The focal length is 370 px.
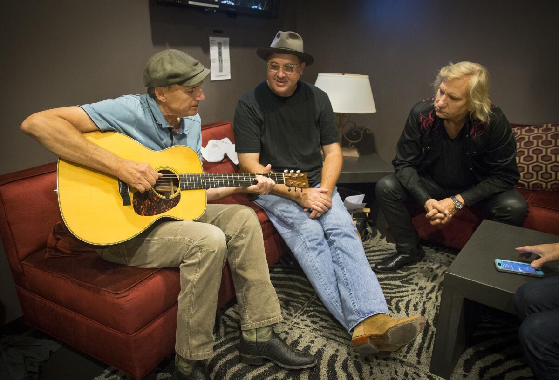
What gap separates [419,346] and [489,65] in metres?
2.15

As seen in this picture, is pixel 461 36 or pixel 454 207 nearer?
pixel 454 207

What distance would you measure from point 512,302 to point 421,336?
0.55 metres

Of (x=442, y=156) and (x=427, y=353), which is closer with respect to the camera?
(x=427, y=353)

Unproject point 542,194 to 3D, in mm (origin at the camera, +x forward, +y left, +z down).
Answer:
(2340, -1643, 29)

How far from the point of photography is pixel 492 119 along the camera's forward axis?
2.04 meters

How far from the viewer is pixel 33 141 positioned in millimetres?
1782

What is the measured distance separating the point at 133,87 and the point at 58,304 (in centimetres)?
127

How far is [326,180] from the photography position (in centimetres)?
208

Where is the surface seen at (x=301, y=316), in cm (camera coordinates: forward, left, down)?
(189, -11, 64)

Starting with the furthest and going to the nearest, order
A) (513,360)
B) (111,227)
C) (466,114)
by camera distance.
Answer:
(466,114) → (513,360) → (111,227)

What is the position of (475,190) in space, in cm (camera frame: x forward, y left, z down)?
(214, -112, 1)

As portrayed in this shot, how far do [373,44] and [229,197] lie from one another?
197cm

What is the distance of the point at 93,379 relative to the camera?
152cm

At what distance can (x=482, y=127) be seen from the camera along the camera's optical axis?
2.07 metres

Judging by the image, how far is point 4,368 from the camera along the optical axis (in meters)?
1.47

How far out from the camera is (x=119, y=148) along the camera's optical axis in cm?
145

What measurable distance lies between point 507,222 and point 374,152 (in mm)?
1533

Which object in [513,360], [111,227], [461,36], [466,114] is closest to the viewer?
[111,227]

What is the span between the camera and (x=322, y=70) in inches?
140

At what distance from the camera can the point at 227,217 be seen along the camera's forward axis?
5.53ft

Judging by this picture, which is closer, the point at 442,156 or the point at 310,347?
the point at 310,347

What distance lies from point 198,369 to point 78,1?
5.92 feet
